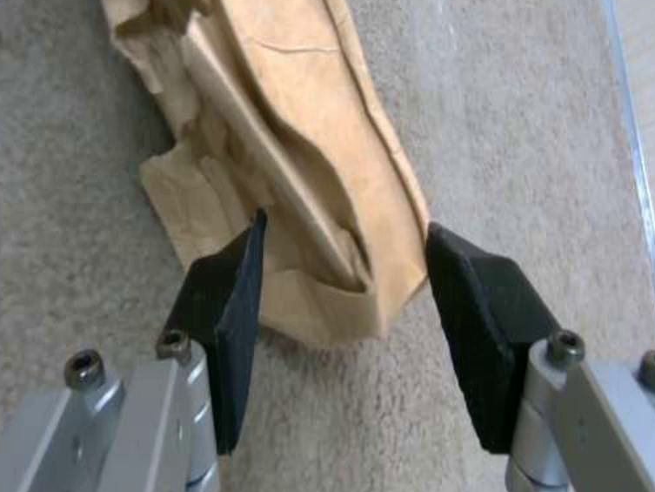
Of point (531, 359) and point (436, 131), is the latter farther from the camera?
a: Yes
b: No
a: Yes
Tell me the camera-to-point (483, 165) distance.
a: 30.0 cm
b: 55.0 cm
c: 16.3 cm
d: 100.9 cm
a: 30.0 cm
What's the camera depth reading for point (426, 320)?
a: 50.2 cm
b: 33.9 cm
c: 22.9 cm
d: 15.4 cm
c: 22.9 cm
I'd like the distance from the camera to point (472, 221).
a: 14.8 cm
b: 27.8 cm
b: 27.8 cm
